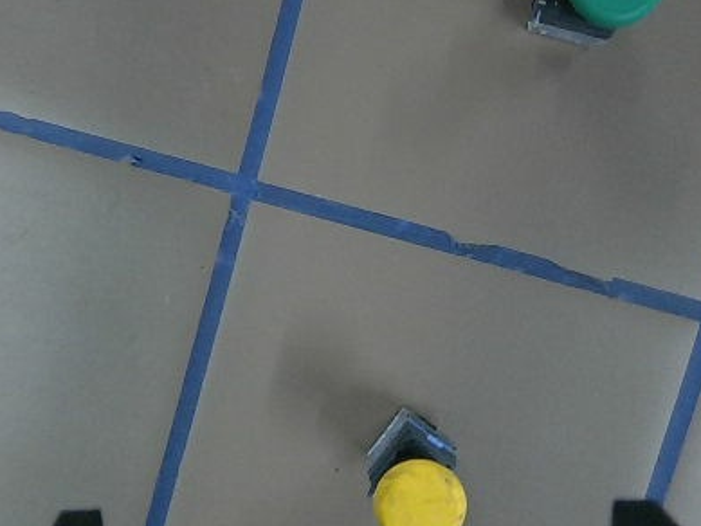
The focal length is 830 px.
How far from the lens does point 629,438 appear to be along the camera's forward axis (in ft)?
1.410

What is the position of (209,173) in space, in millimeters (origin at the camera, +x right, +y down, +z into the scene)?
(-71, -45, 414)

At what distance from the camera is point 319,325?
0.424m

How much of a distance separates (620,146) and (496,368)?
0.124 metres

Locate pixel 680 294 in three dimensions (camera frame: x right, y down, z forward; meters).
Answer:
(0.161, 0.015, 0.420)

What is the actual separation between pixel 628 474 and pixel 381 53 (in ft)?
0.799

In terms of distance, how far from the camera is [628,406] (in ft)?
1.402

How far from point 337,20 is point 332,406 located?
0.635ft

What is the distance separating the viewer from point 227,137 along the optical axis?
1.350ft

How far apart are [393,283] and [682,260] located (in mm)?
140

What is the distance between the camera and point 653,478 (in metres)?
0.432

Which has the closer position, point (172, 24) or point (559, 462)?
point (172, 24)

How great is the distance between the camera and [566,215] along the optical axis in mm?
415

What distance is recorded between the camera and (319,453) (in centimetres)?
43.3

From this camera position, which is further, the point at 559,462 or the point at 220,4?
the point at 559,462

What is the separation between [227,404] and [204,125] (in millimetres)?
143

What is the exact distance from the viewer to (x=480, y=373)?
42.6 centimetres

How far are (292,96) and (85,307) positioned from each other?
152mm

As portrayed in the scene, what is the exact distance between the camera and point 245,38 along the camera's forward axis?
405 mm

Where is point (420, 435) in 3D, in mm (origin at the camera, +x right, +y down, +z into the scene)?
(33, 81, 403)
